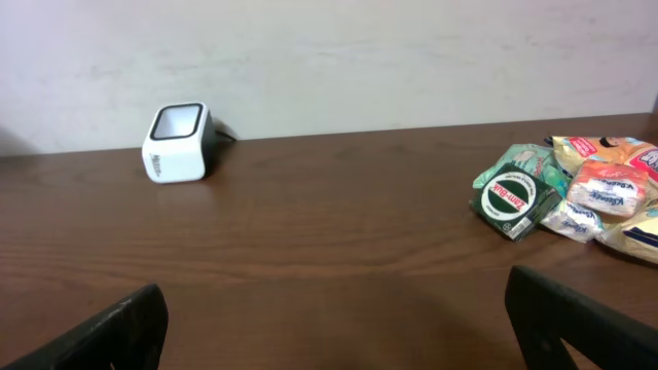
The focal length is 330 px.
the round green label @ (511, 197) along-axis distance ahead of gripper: 23 centimetres.
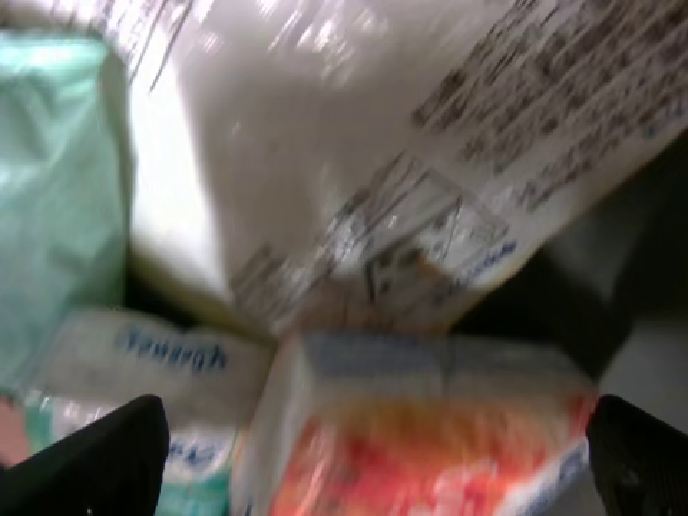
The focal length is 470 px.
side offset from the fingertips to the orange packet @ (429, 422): Right 1 centimetre.
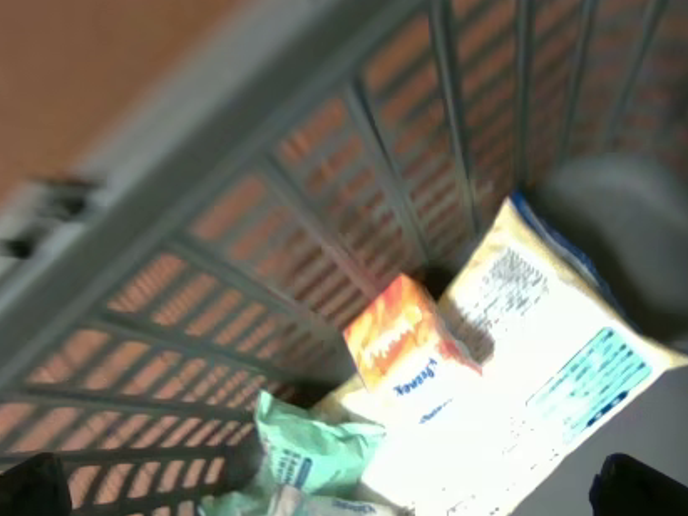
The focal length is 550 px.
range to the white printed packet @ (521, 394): 29 centimetres.
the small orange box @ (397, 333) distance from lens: 29 centimetres.
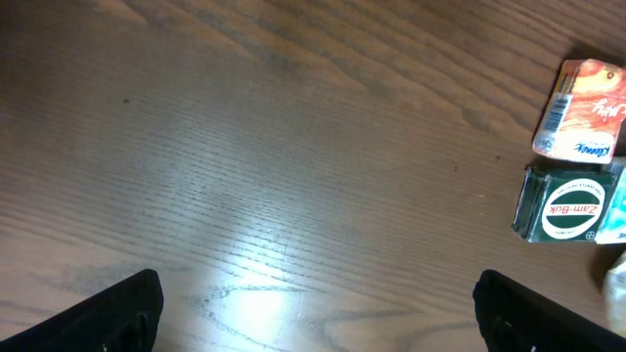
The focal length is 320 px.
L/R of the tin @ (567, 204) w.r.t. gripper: Right.
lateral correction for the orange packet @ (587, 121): Right.
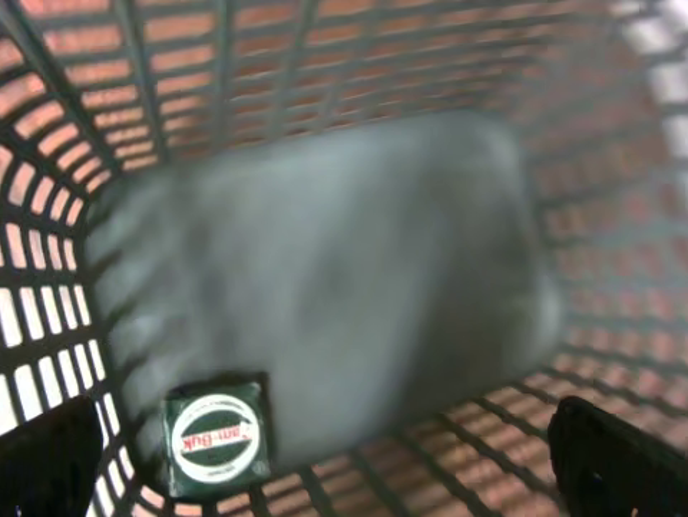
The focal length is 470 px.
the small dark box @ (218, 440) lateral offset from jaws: Left 7 centimetres.
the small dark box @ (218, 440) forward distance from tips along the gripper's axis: 15 centimetres.
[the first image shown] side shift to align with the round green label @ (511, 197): Right 19 centimetres.
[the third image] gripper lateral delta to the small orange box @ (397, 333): Right 4 centimetres.
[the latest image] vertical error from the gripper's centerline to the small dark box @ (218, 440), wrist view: Down 17 centimetres.
